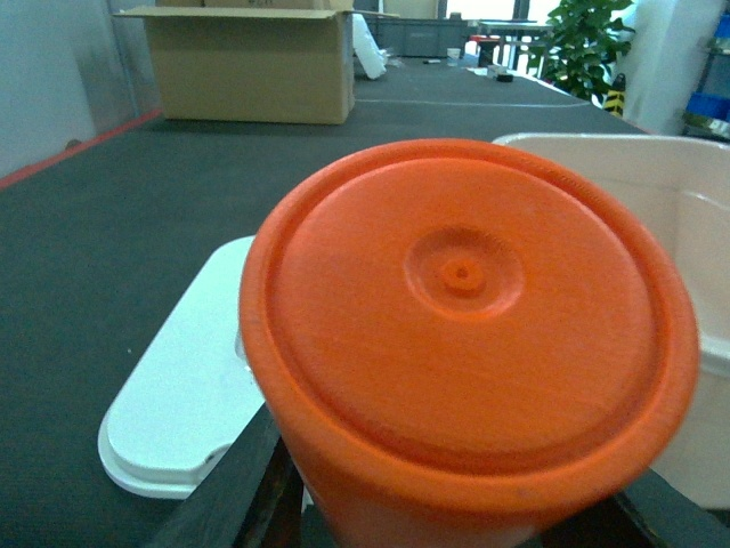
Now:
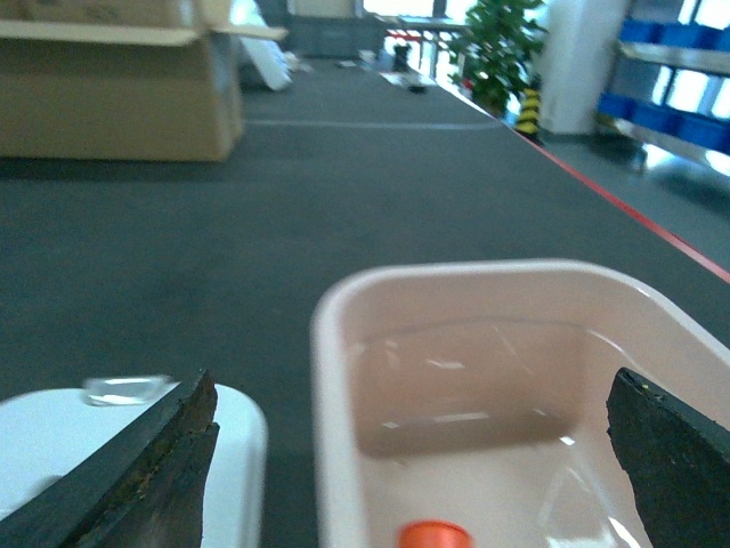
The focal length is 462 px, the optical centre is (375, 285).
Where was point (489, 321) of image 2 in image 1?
[604, 180]
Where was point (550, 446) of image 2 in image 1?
hidden
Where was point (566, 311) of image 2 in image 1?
[666, 174]
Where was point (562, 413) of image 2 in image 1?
hidden
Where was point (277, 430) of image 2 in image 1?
hidden
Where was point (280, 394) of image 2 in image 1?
hidden
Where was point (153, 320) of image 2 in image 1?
hidden
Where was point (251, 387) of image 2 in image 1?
hidden
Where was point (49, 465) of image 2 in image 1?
hidden
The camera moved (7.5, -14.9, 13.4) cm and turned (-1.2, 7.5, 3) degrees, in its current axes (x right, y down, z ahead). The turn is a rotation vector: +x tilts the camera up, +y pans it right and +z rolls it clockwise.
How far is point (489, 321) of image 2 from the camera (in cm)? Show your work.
In image 1: (604, 180)
Lens distortion: small
Without the rotation = (604, 180) rotated by (1.2, -7.5, -3) degrees = (528, 166)
Parallax in y = 166 - 321 = -155 px
Pixels from centre = 166 - 285 = -119 px
Depth = (focal length * move down - pixels from centre * move ahead) / parallax = (462 * (-14.9) - (-119) * 13.4) / (-155) = (-6883.8 - (-1594.6)) / (-155) = -5289.2 / (-155) = 34.1 cm
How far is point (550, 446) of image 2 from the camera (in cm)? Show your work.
In image 1: hidden, so can't triangulate
Estimated depth: about 36.8 cm
